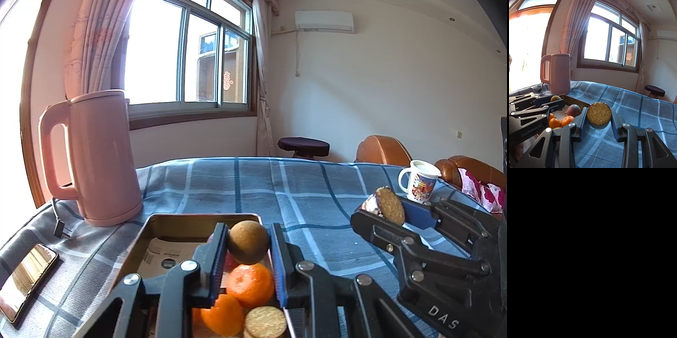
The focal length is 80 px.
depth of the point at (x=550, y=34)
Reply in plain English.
The camera is 84.4 centimetres from the point at (x=550, y=34).

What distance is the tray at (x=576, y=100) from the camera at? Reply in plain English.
Maybe 29.7 centimetres.

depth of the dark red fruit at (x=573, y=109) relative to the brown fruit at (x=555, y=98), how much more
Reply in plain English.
By about 8.0 centimetres.

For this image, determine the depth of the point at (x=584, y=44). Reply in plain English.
115.9 centimetres, roughly.

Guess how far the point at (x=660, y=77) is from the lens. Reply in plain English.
I'd estimate 168.5 centimetres.

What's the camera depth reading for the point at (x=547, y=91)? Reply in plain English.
Estimated at 44.3 centimetres.

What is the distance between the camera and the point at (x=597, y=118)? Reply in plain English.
Roughly 9.4 centimetres.

